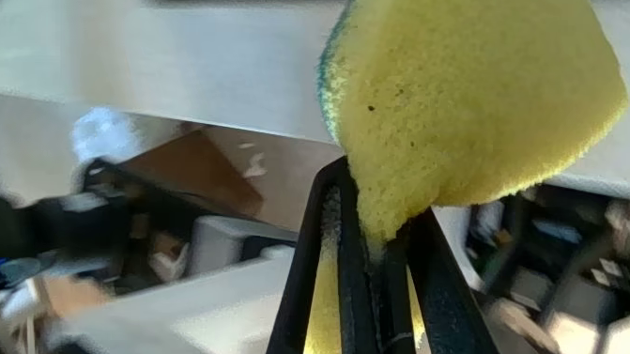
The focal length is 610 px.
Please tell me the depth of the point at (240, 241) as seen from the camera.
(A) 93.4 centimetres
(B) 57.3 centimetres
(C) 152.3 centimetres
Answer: (B)
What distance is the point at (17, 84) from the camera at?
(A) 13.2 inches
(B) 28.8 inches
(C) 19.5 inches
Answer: (B)
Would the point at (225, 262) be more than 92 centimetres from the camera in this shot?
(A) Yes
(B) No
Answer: (B)
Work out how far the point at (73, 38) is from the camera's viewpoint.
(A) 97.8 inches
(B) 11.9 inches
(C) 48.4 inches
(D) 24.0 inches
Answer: (D)
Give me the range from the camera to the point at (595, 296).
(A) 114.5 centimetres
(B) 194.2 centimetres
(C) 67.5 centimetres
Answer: (A)
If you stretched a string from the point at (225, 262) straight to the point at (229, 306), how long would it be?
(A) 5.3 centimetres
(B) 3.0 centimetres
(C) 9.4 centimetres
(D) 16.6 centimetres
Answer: (D)
